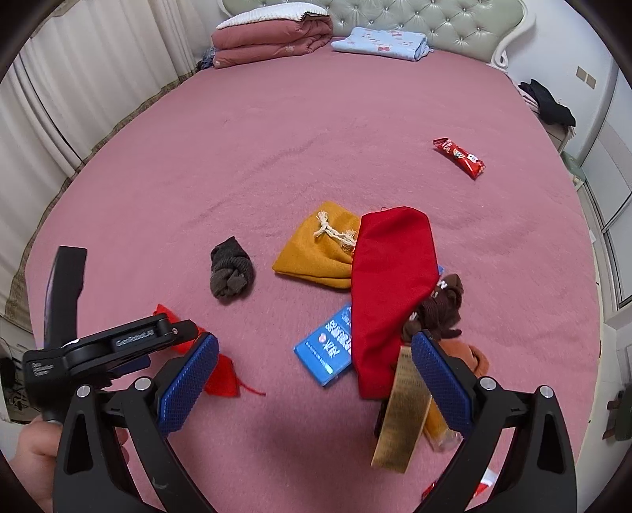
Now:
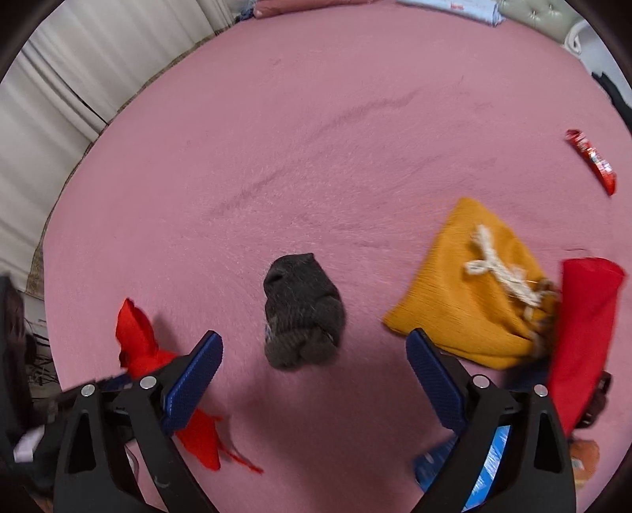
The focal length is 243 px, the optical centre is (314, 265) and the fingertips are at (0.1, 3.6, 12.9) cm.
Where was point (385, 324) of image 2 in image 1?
[273, 270]
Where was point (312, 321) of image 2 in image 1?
[232, 264]
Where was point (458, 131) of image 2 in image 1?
[335, 163]
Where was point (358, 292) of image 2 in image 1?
[262, 259]
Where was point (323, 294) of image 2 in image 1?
[239, 254]
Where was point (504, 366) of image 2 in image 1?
[345, 285]
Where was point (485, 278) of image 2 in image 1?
[324, 237]
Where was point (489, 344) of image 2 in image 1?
[328, 270]
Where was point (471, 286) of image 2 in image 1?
[318, 244]
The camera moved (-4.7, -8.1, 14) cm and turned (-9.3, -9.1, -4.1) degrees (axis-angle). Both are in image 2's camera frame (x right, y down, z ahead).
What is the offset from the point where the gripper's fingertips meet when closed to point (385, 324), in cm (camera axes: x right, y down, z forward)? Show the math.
Match in image 1: (273, 270)
Lens distortion: small
Without the rotation = (273, 270) rotated by (9.3, 9.1, 4.1) degrees = (313, 229)
Disparity in y = 229 - 324 = -95 px
Pixels from centre = 229 - 265 = -36 px
Depth = (focal length * move down - pixels from centre * move ahead) / disparity = (243 * (-8.1) - (-36) * 14) / (-95) = (-1968.3 - (-504)) / (-95) = -1464.3 / (-95) = 15.4 cm
Right of the camera ~ 4.8 cm
Down from the camera ~ 3.9 cm
Offset = (right, down, depth) - fingertips = (4.8, 3.9, 15.4) - (0.1, 3.6, 12.9) = (4.7, 0.3, 2.5) cm
Between the fingers? no
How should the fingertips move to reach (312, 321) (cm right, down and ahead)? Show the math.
Match in image 1: (232, 264)
Lens distortion: small
Without the rotation = (232, 264) rotated by (9.3, 9.1, 4.1) degrees = (274, 221)
Disparity in y = 221 - 321 = -100 px
Pixels from centre = 221 - 265 = -44 px
Depth = (focal length * move down - pixels from centre * move ahead) / disparity = (243 * (-8.1) - (-44) * 14) / (-100) = (-1968.3 - (-616)) / (-100) = -1352.3 / (-100) = 13.5 cm
Right of the camera = (x - centre x) * depth / focal length = (312 - 314) * 13.5 / 243 = -0.1 cm
Down from the camera = (y - centre y) * depth / focal length = (321 - 265) * 13.5 / 243 = 3.1 cm
Offset = (right, down, depth) - fingertips = (-0.1, 3.1, 13.5) - (0.1, 3.6, 12.9) = (-0.2, -0.5, 0.6) cm
Between the fingers? maybe
